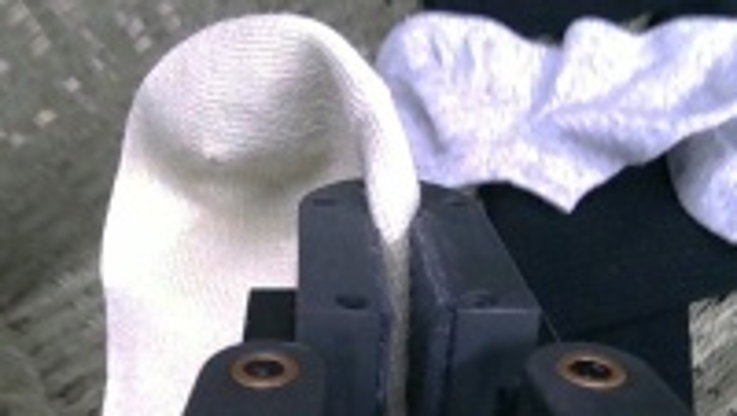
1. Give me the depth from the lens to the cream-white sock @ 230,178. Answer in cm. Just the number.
15.1
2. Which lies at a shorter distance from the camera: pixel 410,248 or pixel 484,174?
pixel 410,248
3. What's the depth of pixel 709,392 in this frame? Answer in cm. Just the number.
28.0
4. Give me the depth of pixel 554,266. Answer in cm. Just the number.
27.0
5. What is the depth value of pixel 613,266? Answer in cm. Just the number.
27.1
